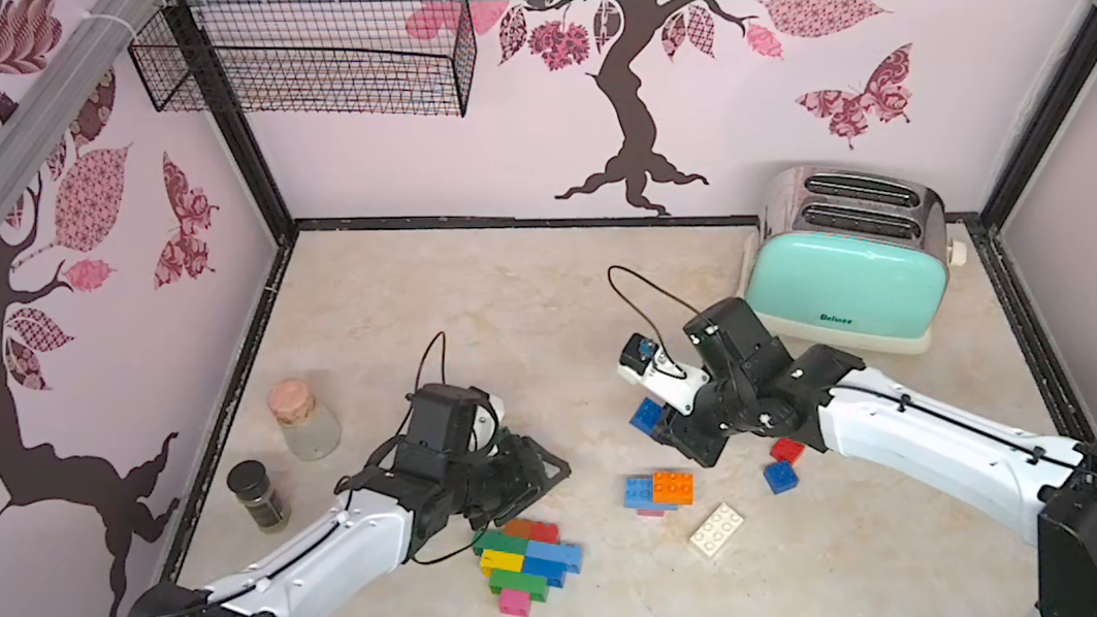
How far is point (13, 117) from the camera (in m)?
0.700
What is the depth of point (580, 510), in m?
0.920
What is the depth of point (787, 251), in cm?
99.7
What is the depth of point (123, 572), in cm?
87.0
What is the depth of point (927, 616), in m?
0.843
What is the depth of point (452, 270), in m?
1.177
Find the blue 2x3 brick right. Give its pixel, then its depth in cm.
(554, 573), 86.6 cm
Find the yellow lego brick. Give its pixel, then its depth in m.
(490, 561), 0.853 m
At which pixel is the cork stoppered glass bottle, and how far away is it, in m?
(310, 427), 0.917 m
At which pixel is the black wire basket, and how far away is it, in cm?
(229, 35), 96.7 cm
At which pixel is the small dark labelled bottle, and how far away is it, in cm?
(248, 479), 83.8 cm
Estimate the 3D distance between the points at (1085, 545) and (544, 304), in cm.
79.8
